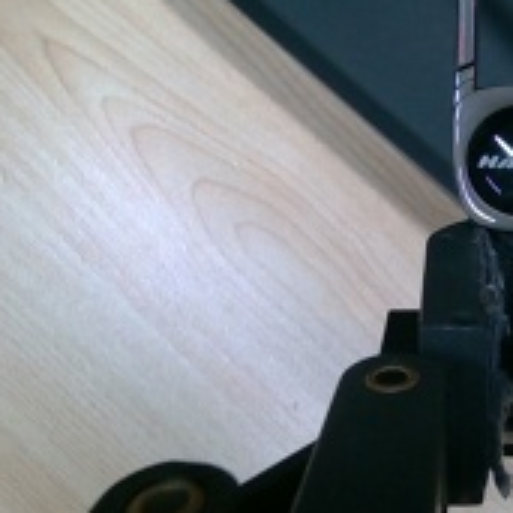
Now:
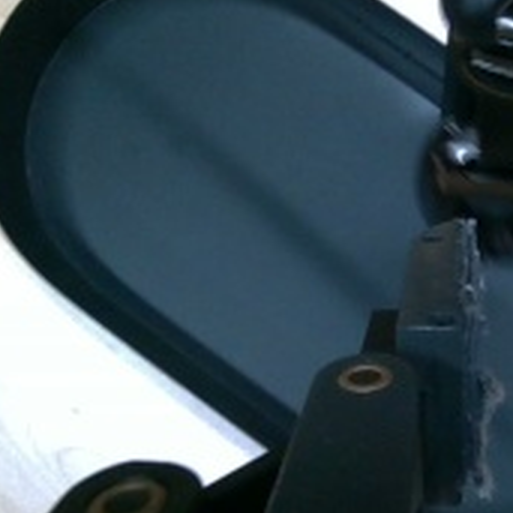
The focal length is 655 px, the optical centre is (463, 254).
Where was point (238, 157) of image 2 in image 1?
out of view
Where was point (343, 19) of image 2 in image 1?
out of view
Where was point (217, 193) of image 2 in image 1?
out of view
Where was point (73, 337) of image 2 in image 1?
[155, 9]
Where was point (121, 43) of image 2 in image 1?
out of view
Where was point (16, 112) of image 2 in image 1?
out of view
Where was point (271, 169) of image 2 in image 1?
out of view
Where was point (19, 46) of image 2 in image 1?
out of view
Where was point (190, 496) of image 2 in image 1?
on the gripper
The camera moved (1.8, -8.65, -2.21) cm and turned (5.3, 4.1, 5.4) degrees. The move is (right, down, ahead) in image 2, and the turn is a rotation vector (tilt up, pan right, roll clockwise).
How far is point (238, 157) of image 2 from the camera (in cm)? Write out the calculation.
In image 1: out of view, so can't triangulate
Estimated depth ≈ 26.2 cm
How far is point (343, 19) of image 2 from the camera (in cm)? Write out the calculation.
In image 1: out of view, so can't triangulate
Estimated depth ≈ 26.9 cm
